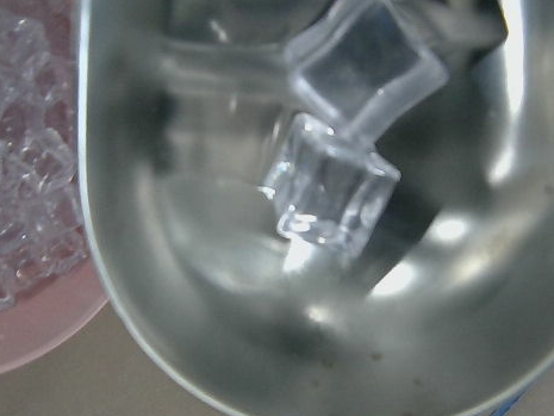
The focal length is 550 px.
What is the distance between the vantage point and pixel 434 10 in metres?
0.14

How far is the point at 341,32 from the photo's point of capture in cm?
13.9

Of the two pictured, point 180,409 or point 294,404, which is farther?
point 180,409

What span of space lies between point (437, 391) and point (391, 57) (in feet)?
0.27

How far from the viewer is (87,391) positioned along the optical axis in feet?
1.20

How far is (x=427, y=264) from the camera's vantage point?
14.2cm

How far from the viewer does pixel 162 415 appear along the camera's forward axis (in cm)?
38.0

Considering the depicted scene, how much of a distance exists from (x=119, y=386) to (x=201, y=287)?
0.27 m

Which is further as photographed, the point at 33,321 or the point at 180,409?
the point at 180,409

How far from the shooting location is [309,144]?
13.8cm

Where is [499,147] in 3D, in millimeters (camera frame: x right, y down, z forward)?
(61, -17, 148)

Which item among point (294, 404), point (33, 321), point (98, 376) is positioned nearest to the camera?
point (294, 404)

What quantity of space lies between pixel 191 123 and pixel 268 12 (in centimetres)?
3.4

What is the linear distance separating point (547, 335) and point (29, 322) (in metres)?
0.24

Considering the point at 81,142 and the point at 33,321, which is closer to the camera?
the point at 81,142

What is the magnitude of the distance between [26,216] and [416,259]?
0.19 meters

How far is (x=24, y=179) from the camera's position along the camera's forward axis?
0.843 ft

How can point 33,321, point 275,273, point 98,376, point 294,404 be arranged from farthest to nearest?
1. point 98,376
2. point 33,321
3. point 275,273
4. point 294,404

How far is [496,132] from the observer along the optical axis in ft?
0.49

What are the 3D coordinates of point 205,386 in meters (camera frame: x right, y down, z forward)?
(-0.015, 0.037, 0.115)

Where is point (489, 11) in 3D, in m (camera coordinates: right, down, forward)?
(0.056, -0.052, 0.144)

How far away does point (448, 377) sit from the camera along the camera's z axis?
0.405 ft
